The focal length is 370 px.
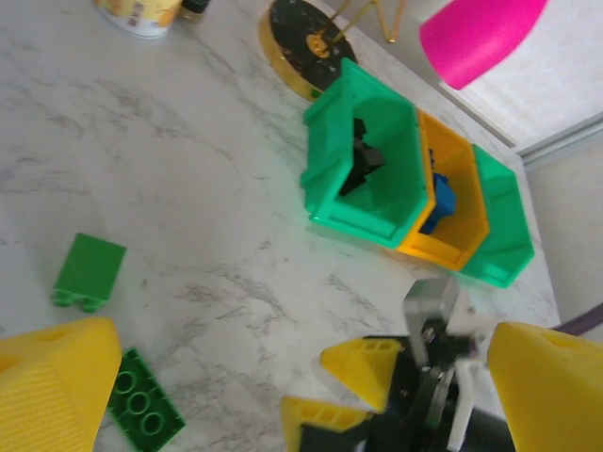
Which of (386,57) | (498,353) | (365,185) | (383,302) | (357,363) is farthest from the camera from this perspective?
(386,57)

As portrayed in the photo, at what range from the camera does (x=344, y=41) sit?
20.62 inches

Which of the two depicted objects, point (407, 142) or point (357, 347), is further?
point (407, 142)

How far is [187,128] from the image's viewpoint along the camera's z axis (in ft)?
1.136

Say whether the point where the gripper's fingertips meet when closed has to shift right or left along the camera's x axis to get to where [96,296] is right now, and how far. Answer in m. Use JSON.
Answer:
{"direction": "left", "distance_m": 0.128}

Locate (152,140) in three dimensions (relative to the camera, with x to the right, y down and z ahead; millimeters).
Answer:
(-129, -73, 320)

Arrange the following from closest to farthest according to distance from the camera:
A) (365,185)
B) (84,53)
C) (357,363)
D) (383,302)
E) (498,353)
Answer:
1. (498,353)
2. (357,363)
3. (84,53)
4. (383,302)
5. (365,185)

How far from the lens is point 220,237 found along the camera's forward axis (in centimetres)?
32.9

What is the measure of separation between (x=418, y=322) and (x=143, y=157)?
0.252 metres

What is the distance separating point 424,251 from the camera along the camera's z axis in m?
0.438

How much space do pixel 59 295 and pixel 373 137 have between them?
0.390 metres

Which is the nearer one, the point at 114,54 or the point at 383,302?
the point at 114,54

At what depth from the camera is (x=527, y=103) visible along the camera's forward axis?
2.479 ft

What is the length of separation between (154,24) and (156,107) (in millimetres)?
81

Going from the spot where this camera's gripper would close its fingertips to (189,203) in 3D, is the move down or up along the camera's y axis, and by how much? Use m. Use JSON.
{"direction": "up", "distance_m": 0.048}

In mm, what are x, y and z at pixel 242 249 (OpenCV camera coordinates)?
(-53, 23, 338)

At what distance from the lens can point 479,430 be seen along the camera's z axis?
20.0 cm

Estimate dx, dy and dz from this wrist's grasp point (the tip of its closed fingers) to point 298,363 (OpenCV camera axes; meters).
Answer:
(-0.003, 0.096, 0.237)

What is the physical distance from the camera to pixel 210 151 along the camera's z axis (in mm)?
353

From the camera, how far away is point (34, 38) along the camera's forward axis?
290 millimetres

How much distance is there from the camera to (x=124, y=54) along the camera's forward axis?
0.333 meters

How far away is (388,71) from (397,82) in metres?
0.024

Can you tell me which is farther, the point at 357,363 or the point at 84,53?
the point at 84,53

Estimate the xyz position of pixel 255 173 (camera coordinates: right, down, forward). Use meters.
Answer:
(-0.045, -0.052, 0.376)

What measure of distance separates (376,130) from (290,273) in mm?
231

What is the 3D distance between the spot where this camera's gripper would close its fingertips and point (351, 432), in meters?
0.126

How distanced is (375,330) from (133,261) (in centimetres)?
25.7
